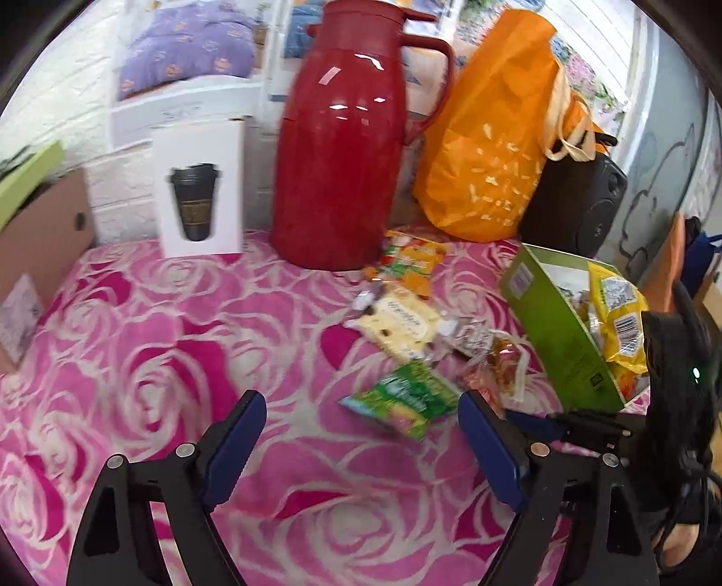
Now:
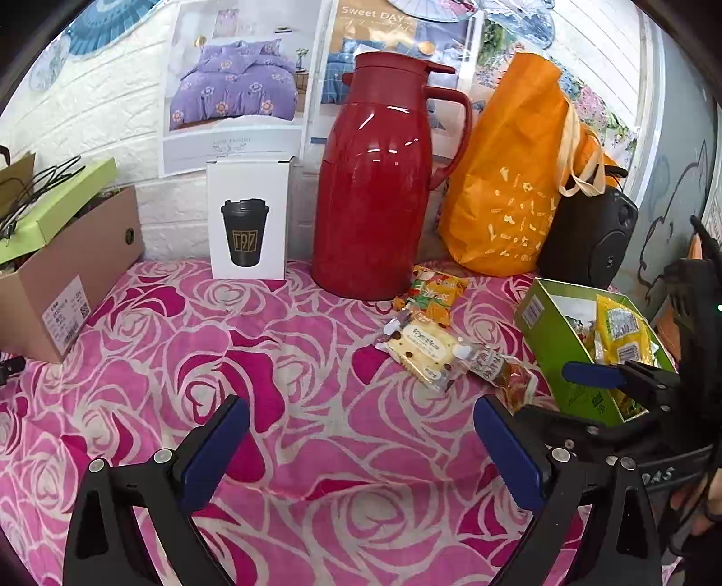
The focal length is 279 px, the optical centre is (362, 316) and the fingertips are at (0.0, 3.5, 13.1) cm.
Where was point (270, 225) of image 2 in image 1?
[224, 192]
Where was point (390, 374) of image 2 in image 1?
[364, 357]
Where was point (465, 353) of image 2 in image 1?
[450, 328]
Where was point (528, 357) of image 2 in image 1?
[516, 330]
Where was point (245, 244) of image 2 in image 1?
[196, 216]
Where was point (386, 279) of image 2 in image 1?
[355, 245]
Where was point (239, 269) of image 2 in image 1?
[191, 244]
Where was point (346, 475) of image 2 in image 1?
[320, 485]
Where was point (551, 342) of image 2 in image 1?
[542, 314]
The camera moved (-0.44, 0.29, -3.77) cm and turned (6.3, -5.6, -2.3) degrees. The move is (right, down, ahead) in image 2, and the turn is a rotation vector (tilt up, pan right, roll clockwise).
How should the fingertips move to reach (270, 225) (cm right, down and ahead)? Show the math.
In image 1: (224, 192)
Lens distortion: too large to triangulate
Estimated depth ≈ 28.9 cm
Right of the camera ≈ -10.3 cm
Down from the camera ≈ -10.2 cm
From the fingertips = (right, down, depth) - fingertips = (-10.3, -10.2, 28.9) - (0.0, 3.5, 13.1) = (-10.3, -13.7, 15.8) cm
Would closing now pinch that exact spot? no
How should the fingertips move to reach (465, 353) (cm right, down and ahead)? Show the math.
In image 1: (450, 328)
Lens distortion: too large to triangulate
Estimated depth ≈ 25.0 cm
Right of the camera ≈ 9.8 cm
Down from the camera ≈ 3.5 cm
From the fingertips = (right, down, depth) - fingertips = (9.8, 3.5, 25.0) - (0.0, 3.5, 13.1) = (9.8, 0.0, 11.9) cm
Would closing now pinch that exact spot? no
